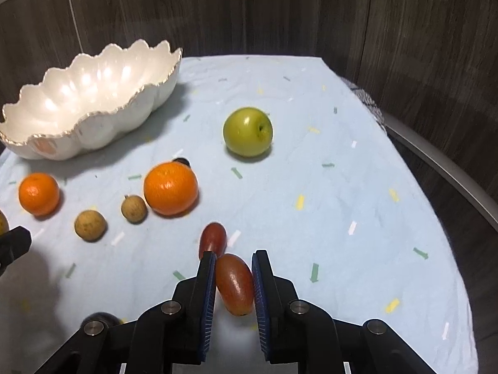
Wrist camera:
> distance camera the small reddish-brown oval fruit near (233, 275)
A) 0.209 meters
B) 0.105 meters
B
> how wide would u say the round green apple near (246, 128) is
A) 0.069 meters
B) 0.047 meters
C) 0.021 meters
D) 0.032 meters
B
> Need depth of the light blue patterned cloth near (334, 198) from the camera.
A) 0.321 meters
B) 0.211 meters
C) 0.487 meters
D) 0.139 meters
B
